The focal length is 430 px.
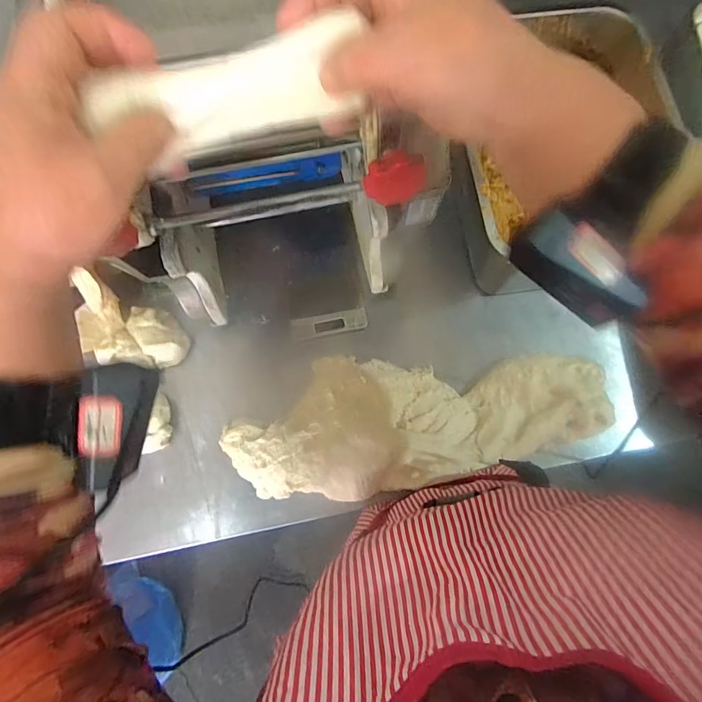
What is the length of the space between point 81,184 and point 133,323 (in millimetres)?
419

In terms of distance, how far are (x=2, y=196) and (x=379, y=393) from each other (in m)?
0.416

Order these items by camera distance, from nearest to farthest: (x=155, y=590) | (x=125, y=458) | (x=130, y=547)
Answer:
(x=125, y=458) < (x=130, y=547) < (x=155, y=590)

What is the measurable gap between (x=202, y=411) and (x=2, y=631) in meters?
0.376

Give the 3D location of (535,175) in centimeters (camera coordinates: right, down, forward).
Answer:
(9.8, -9.3, 22.5)

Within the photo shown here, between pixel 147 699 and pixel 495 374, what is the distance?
46.4 cm

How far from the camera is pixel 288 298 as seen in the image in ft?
2.011

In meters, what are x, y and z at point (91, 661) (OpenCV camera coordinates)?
(-0.130, 0.156, 0.216)

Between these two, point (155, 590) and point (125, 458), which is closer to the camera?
point (125, 458)

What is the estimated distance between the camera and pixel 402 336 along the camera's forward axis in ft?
2.161

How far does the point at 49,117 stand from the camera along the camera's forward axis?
19.6 centimetres

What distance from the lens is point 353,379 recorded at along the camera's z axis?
55.1 cm

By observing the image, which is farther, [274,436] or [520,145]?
[274,436]

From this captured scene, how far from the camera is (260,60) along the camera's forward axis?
0.231 meters

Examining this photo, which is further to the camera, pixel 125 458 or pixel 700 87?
pixel 700 87

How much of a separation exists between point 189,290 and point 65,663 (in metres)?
0.390

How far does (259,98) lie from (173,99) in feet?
0.147

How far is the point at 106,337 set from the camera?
0.581 metres

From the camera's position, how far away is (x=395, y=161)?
28.5 centimetres

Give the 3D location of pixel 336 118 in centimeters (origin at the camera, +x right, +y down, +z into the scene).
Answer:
(-0.8, -13.5, 25.3)

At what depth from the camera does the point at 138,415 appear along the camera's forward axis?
23.8cm

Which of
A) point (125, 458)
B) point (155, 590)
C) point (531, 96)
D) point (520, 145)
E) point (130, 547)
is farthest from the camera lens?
point (155, 590)

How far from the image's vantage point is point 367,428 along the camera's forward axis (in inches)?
20.64
